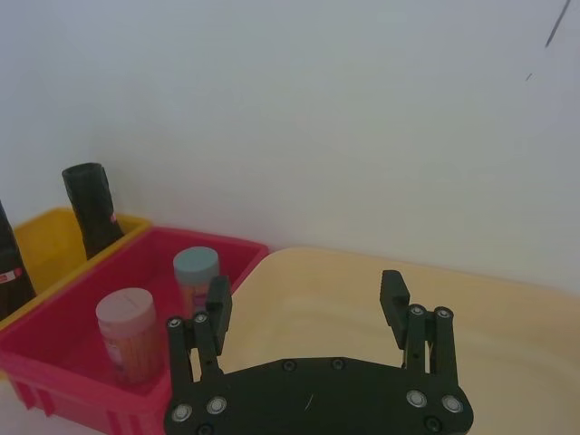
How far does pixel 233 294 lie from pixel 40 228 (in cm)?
31.8

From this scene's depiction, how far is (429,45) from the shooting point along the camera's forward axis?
314 millimetres

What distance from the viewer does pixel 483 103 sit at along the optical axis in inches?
12.52

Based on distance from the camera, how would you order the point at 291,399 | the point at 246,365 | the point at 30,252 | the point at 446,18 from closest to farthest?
the point at 291,399 → the point at 446,18 → the point at 246,365 → the point at 30,252

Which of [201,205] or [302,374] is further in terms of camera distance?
[201,205]

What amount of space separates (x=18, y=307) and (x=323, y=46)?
41.6 cm

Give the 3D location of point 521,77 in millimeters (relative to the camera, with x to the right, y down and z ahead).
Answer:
(195, -118, 298)

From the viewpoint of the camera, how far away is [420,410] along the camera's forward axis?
3.96 inches

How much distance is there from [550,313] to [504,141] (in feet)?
0.627

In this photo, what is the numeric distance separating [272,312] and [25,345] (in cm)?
24.6

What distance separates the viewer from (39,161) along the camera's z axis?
1.785 ft

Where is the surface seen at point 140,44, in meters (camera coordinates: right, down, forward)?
(-0.176, -0.201, 0.413)

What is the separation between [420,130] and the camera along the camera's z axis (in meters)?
0.350

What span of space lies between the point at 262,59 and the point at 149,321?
0.286 meters

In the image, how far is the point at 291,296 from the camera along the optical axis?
445 millimetres

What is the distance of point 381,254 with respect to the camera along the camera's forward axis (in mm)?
420

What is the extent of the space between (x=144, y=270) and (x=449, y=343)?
425 mm

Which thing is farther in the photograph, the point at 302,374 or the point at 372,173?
the point at 372,173

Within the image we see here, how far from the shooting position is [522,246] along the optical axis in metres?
0.362

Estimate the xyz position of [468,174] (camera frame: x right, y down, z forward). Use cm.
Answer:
(17.5, -4.2, 35.1)

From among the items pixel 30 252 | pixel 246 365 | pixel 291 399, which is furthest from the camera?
pixel 30 252

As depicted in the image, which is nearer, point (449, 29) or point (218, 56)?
point (449, 29)

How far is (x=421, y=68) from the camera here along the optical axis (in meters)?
0.324
